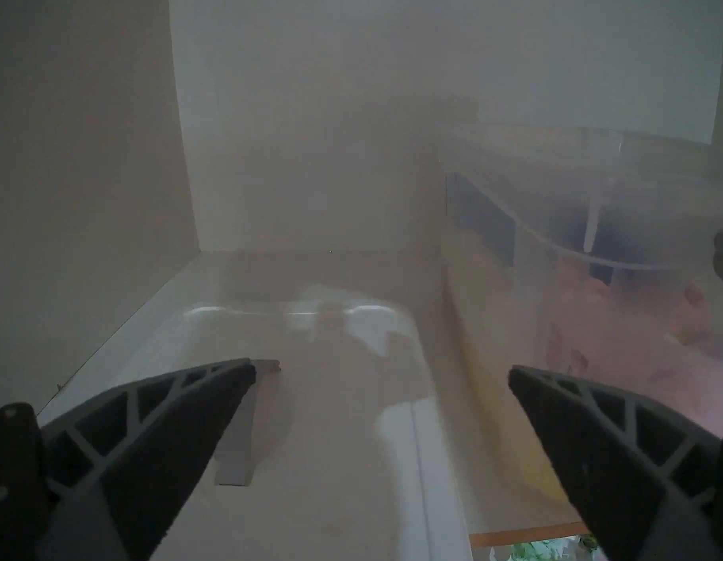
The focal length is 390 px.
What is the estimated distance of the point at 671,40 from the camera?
0.534m

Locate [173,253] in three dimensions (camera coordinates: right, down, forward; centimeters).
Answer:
(-29.6, -4.0, 59.7)

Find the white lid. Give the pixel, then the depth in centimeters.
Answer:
(289, 526), 23.2 centimeters

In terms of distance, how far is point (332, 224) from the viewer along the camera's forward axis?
67.5 centimetres

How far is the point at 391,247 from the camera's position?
0.693 m

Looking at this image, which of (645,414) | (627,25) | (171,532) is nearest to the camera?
(645,414)

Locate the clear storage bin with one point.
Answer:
(507, 252)

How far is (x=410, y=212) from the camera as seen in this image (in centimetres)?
66.5

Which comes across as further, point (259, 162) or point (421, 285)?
point (259, 162)

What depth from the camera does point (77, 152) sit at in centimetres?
36.9

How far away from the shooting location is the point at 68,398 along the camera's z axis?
0.343 meters

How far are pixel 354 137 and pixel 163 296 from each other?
1.237ft

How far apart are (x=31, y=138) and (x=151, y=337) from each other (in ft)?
0.780

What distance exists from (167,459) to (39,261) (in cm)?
36.6

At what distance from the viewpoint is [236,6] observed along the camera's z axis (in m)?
0.525

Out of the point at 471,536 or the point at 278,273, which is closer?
the point at 471,536

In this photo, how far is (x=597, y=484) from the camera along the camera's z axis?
2.73 inches

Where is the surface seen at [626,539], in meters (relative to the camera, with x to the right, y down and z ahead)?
(0.047, 0.048, 0.059)

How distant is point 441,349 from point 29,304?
1.305 ft
